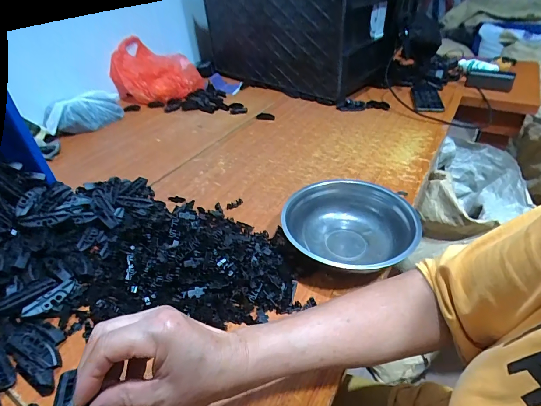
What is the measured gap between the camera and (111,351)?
0.24 meters

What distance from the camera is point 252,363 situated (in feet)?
0.88

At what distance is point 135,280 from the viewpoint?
1.525 feet

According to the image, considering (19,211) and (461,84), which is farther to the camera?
(461,84)

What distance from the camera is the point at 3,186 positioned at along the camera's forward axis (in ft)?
1.73

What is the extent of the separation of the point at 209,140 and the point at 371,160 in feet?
1.41

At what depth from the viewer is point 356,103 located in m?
1.04

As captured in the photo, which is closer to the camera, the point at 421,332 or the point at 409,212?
the point at 421,332

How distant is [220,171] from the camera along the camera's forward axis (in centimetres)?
75.1

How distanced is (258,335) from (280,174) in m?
0.47

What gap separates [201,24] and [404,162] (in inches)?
40.08

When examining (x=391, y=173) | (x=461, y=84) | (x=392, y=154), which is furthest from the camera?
(x=461, y=84)

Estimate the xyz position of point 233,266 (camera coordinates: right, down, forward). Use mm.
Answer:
(-52, 90, 464)

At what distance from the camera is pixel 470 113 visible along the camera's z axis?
108.4 cm

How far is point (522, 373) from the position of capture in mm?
210

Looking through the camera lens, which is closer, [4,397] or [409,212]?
[4,397]

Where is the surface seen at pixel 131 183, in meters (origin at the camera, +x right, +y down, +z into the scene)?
(-0.288, -0.039, 0.679)

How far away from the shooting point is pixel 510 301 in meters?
0.25

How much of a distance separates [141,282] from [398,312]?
0.34m

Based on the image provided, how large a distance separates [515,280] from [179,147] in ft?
2.56

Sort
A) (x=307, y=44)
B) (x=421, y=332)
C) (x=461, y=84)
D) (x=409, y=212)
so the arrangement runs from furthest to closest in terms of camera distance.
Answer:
(x=461, y=84) > (x=307, y=44) > (x=409, y=212) > (x=421, y=332)

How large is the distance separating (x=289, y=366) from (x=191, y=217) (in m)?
0.32

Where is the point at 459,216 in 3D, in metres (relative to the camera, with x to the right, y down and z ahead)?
(0.418, 0.031, 0.727)
